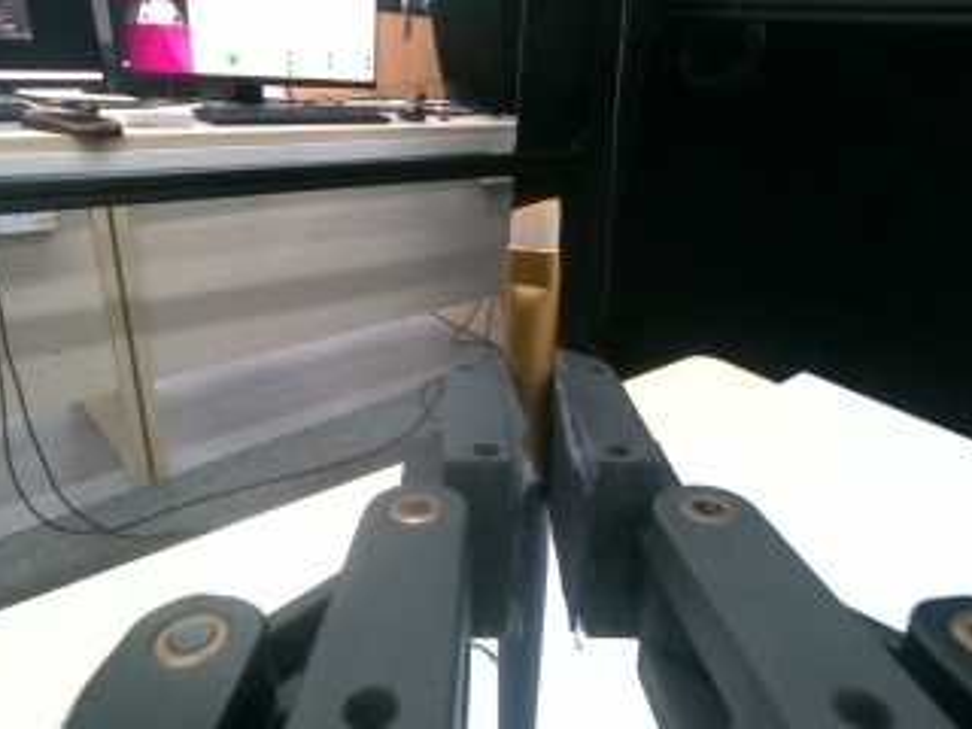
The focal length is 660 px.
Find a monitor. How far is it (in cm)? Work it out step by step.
Position in the image: (232, 47)
Edges: (116, 51), (375, 51)
Size in the image = 375 - 116 = 259 px
Actual size ~ 60.3 cm
Depth = focal length * actual size / size in the image = 660 * 60.3 / 259 = 153.7 cm
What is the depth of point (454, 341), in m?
2.246
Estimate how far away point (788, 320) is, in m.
1.329
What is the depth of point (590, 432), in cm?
8.3
